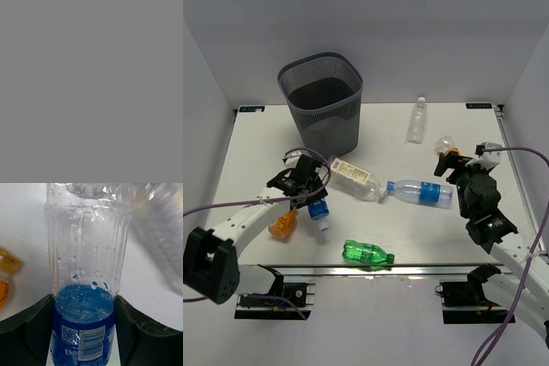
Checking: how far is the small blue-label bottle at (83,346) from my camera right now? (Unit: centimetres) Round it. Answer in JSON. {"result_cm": 13}
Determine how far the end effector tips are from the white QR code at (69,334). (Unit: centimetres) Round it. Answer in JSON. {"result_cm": 4}
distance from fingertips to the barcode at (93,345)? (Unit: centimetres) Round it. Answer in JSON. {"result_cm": 4}
